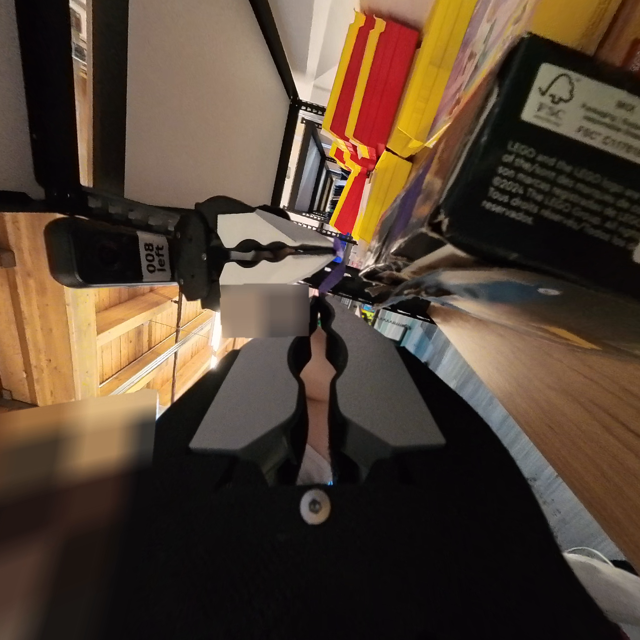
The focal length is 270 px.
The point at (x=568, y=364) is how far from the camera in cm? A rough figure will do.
17
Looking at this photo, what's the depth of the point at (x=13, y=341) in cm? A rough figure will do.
188
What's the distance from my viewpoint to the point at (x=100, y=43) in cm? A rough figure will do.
38
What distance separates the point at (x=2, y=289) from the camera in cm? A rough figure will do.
172
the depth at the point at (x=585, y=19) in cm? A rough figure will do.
16
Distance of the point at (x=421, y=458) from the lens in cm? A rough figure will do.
6
